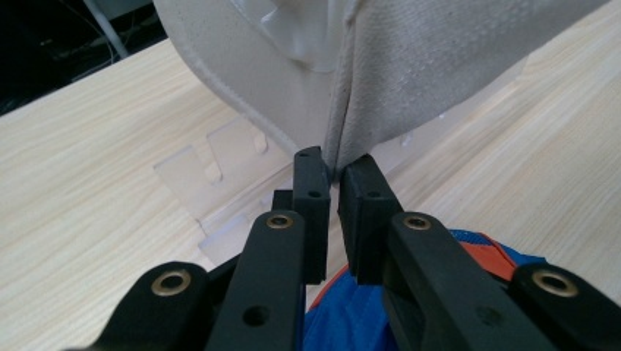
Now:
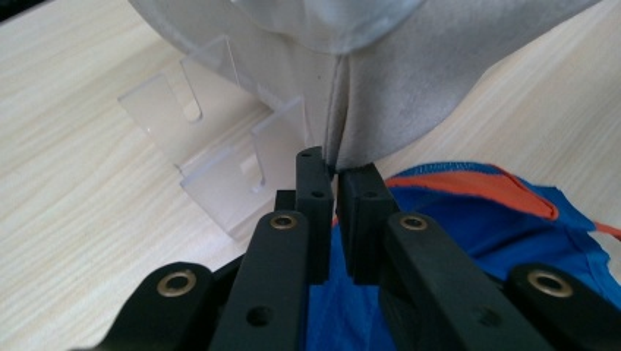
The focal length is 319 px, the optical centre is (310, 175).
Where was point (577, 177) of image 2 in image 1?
[570, 248]
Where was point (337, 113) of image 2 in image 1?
moved
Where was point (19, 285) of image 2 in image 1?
[52, 323]
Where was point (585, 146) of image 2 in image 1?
[577, 218]
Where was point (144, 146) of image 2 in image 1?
[170, 200]
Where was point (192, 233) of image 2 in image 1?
hidden
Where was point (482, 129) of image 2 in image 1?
[478, 197]
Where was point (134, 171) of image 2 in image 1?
[160, 222]
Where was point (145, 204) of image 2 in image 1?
[167, 253]
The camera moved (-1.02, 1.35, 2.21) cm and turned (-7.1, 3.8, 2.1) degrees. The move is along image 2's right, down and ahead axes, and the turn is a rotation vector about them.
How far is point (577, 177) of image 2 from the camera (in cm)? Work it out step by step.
In image 1: (570, 248)
Lens distortion: small
Without the rotation = (570, 248) rotated by (7.1, -3.8, -2.1) degrees = (534, 196)
Parallax in x = 534 - 577 = -43 px
Pixels from centre = 534 - 310 = 224 px
Depth = (focal length * move right - pixels from centre * move ahead) / parallax = (319 * (-1.02) - 224 * 2.21) / (-43) = (-325.38 - 495.04) / (-43) = -820.42 / (-43) = 19.1 cm
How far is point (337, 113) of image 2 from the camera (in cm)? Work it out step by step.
In image 1: it moved, so can't triangulate
Estimated depth ~ 9.2 cm
